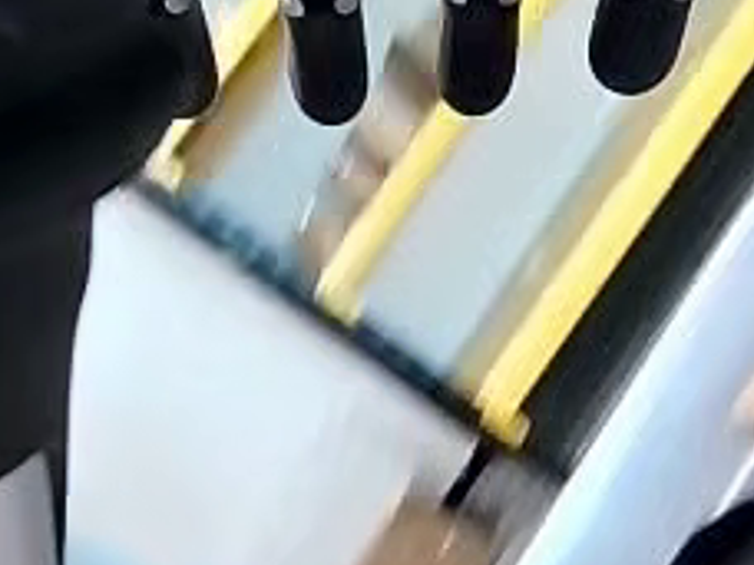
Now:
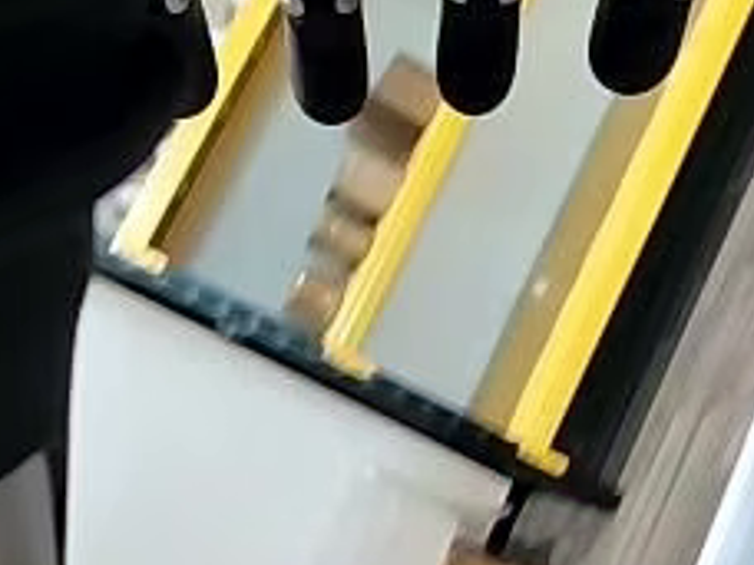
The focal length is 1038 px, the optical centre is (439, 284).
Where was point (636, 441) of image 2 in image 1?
[595, 422]
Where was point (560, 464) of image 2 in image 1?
[520, 433]
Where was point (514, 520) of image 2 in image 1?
[472, 482]
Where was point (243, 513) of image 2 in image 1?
[214, 432]
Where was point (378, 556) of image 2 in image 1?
[338, 494]
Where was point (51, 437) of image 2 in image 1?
on the gripper
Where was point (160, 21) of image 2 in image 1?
on the gripper
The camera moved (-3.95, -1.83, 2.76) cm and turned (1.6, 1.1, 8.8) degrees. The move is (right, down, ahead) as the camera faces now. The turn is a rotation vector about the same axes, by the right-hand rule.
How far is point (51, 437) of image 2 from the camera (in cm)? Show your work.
In image 1: it moves with the camera, so can't triangulate
Estimated depth ≈ 7.1 cm
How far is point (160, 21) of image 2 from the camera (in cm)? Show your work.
In image 1: it moves with the camera, so can't triangulate
Estimated depth ≈ 6.3 cm
